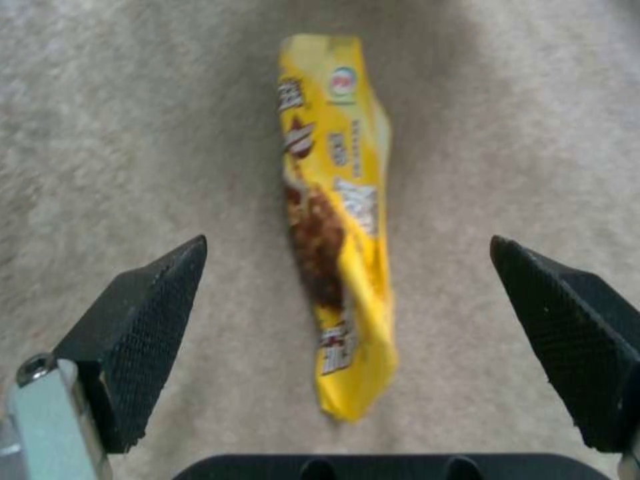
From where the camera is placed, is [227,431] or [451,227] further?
[451,227]

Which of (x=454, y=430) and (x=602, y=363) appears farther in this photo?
(x=454, y=430)

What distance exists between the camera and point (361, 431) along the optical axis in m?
0.202

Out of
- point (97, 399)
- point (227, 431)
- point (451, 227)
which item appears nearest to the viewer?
point (97, 399)

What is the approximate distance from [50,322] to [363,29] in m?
0.335

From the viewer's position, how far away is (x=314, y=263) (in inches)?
9.22

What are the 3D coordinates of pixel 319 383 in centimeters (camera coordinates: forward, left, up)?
(22.0, 0.1, -7.2)

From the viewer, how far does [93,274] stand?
0.727ft

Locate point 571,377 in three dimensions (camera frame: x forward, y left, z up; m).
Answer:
(0.084, -0.066, -0.027)

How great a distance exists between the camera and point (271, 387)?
21.2 centimetres

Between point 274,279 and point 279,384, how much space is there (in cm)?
5.8

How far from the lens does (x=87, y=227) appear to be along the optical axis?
23.4cm

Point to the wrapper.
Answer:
(341, 201)

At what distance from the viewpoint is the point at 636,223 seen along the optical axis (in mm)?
295

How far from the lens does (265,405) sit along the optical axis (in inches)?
8.16

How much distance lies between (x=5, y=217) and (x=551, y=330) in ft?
1.035

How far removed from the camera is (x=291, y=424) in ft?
0.669

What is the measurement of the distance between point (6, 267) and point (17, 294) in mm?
18
